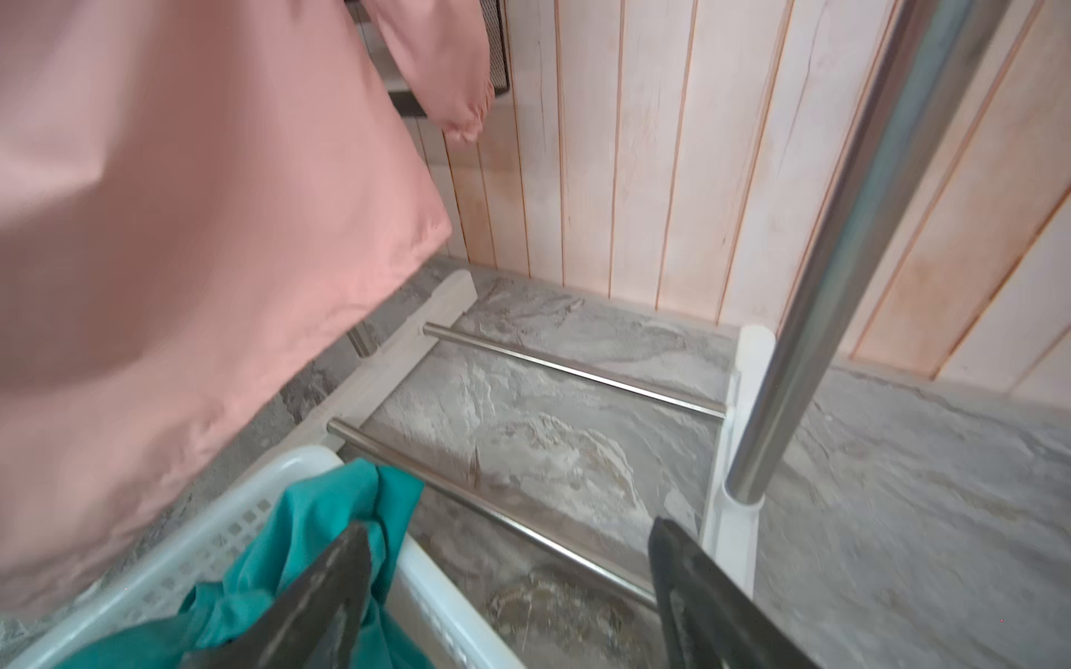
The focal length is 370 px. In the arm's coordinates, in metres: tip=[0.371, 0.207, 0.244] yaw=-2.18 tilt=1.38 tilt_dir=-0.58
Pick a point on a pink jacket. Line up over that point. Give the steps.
Pink jacket: at (221, 207)
Going straight down, the gripper lands: below the image
Error right in the image ≈ -0.175 m
Error up in the image ≈ 0.176 m
Image right, in the arm's axes = (cos(yaw), sin(yaw)) = (cos(-2.18), sin(-2.18)) = (-0.572, -0.820)
Image up, in the arm's axes = (-sin(yaw), cos(yaw)) = (0.820, -0.572)
Move = error right · image right + error up · image up = -0.175 · (-0.572, -0.820) + 0.176 · (0.820, -0.572) = (0.244, 0.043) m
Goal = tip + move = (0.371, 0.207) + (0.244, 0.043) = (0.615, 0.250) m
Distance to move = √(0.244² + 0.043²) = 0.248 m
Lined up already (within 0.02 m)? 0.248 ≥ 0.02, so no
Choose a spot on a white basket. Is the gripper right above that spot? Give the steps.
White basket: at (429, 607)
Going straight down, the gripper lands: below the image
Error right in the image ≈ -0.067 m
Error up in the image ≈ 0.029 m
Image right, in the arm's axes = (cos(yaw), sin(yaw)) = (cos(-2.18), sin(-2.18)) = (-0.572, -0.820)
Image up, in the arm's axes = (-sin(yaw), cos(yaw)) = (0.820, -0.572)
Move = error right · image right + error up · image up = -0.067 · (-0.572, -0.820) + 0.029 · (0.820, -0.572) = (0.062, 0.038) m
Goal = tip + move = (0.371, 0.207) + (0.062, 0.038) = (0.433, 0.245) m
Distance to move = √(0.062² + 0.038²) = 0.073 m
Lined up (within 0.02 m)? 0.073 ≥ 0.02, so no
